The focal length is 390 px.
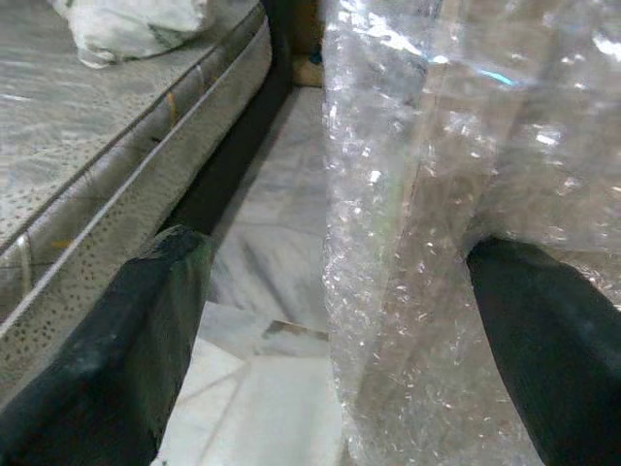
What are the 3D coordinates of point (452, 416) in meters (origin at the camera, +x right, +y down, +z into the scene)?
(0.048, 0.062, 0.133)

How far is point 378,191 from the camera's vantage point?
3.51 inches

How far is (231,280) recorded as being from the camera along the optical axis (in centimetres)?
97.3

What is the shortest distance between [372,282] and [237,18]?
1.150 metres

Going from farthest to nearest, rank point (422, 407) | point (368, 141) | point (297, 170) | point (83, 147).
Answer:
1. point (297, 170)
2. point (83, 147)
3. point (422, 407)
4. point (368, 141)

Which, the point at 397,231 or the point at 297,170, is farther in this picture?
the point at 297,170

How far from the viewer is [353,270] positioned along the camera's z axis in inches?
4.35

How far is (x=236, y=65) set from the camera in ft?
3.436

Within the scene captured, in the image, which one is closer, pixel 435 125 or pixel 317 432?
pixel 435 125

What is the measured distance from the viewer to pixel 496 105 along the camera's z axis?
69mm

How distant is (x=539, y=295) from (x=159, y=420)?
7.1cm

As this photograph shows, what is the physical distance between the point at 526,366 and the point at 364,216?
4.6cm

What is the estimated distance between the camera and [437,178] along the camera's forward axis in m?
0.080

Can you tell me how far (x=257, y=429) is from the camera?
758 mm

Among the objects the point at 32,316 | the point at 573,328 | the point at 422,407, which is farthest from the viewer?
the point at 32,316

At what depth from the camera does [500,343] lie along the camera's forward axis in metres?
0.084

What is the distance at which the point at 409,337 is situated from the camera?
0.376 feet

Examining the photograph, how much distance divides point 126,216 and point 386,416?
0.679 meters

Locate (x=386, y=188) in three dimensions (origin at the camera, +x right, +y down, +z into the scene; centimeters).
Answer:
(1.7, -0.9, 8.7)

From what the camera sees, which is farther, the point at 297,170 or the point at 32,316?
the point at 297,170

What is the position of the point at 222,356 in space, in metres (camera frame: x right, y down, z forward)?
(-0.186, 0.268, 0.852)

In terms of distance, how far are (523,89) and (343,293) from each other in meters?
0.070
